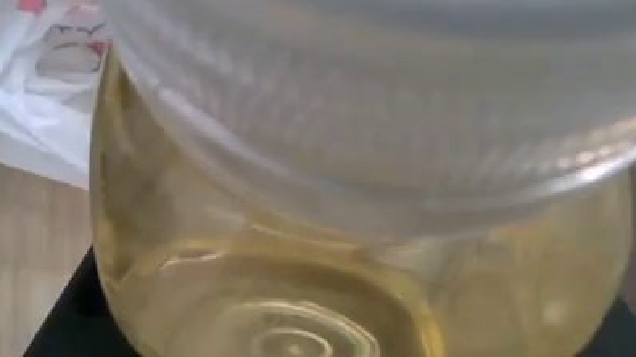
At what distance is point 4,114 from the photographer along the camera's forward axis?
0.906 feet

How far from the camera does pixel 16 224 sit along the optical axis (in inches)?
13.15

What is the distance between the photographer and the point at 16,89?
37.7 centimetres

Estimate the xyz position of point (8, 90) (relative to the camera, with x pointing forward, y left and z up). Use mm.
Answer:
(368, 228, 65)

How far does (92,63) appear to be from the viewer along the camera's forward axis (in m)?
0.438

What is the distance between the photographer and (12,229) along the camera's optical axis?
1.087 feet

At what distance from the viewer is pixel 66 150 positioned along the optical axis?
0.304 meters

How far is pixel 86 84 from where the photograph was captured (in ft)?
1.391

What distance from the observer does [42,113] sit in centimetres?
38.2

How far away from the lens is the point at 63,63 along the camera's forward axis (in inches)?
16.63
